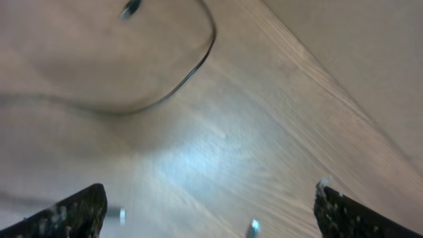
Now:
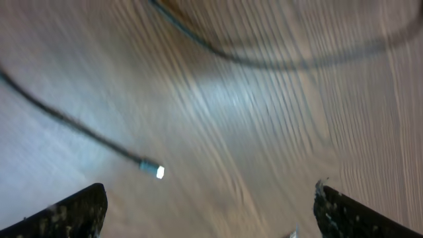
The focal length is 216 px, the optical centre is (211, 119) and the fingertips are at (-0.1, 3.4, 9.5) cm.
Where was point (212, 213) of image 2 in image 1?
[177, 230]
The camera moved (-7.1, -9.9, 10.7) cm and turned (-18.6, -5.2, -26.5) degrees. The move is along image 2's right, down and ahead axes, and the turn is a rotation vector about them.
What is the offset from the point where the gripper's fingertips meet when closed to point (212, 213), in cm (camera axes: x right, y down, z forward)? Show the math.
In image 1: (177, 230)
Lens distortion: small
Without the rotation = (177, 230) rotated by (18.6, 5.2, 26.5) degrees = (172, 134)
Disparity in y = 134 − 213 = -79 px
Pixels from centre = 134 − 119 = 15 px
Depth = (focal length × move down − pixels from centre × move ahead) / disparity = (216 × (-9.9) − 15 × 10.7) / (-79) = (-2138.4 − 160.5) / (-79) = -2298.9 / (-79) = 29.1 cm
Right of the camera = (x − centre x) × depth / focal length = (212 − 211) × 29.1 / 216 = 0.1 cm
Down from the camera = (y − centre y) × depth / focal length = (213 − 119) × 29.1 / 216 = 12.7 cm
Offset = (right, down, depth) − fingertips = (0.1, 12.7, 29.1) − (-0.1, 3.4, 9.5) = (0.2, 9.3, 19.6) cm
If I closed now, would that point be between the fingertips? no
